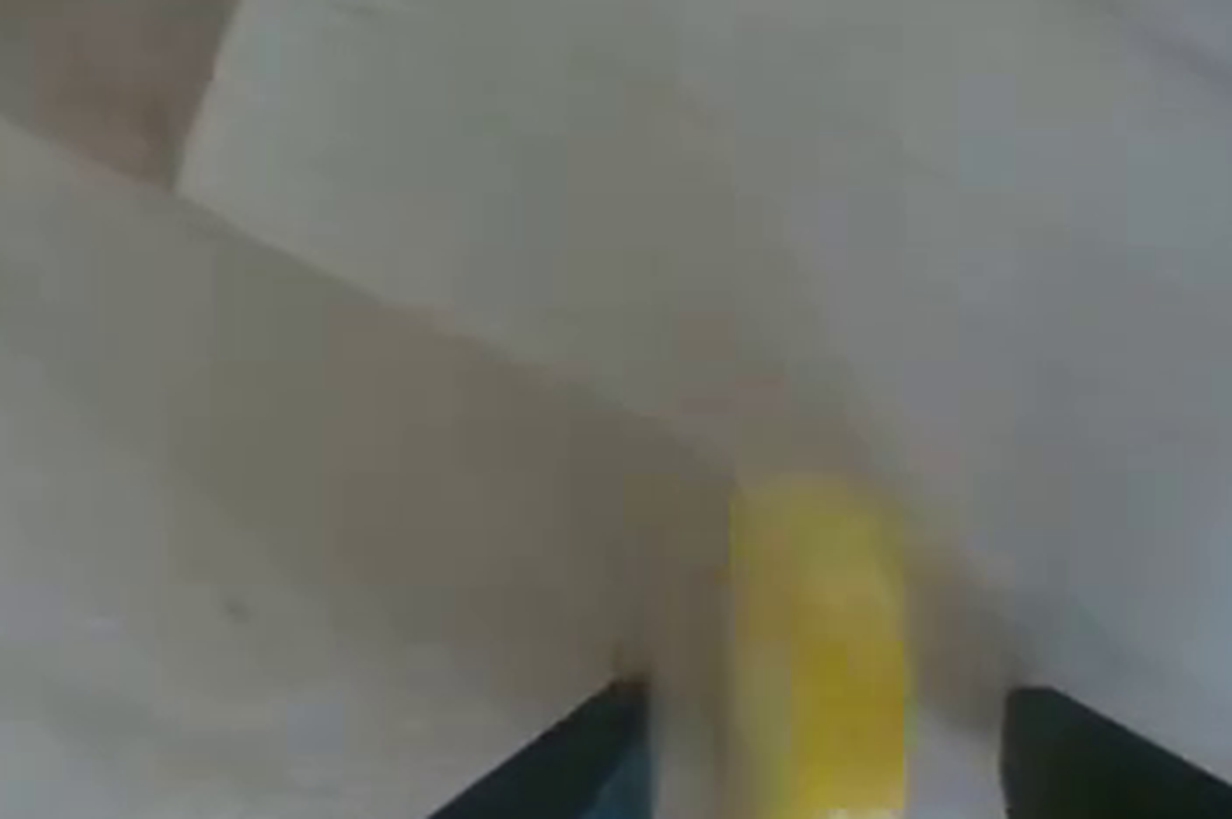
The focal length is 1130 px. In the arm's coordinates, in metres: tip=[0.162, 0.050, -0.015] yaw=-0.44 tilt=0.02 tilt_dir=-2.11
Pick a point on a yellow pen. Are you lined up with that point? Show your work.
Yellow pen: pixel (817, 771)
Where the gripper would land: (842, 723)
Gap right in the picture ≈ -0.003 m
Gap up in the picture ≈ -0.001 m
Picture right, in the arm's axes = (cos(yaw), sin(yaw)) = (cos(-0.44), sin(-0.44)) = (0.905, -0.426)
Picture up, in the arm's axes = (-sin(yaw), cos(yaw)) = (0.426, 0.905)
Move = gap right × picture right + gap up × picture up = -0.003 × (0.905, -0.426) + (-0.001) × (0.426, 0.905) = (-0.003, 0.000) m
Goal = tip + move = (0.162, 0.050) + (-0.003, 0.000) = (0.159, 0.050) m
Distance to move = √((-0.003)² + 0.000²) = 0.003 m
Lined up (within 0.02 m)? 0.003 < 0.02, so yes
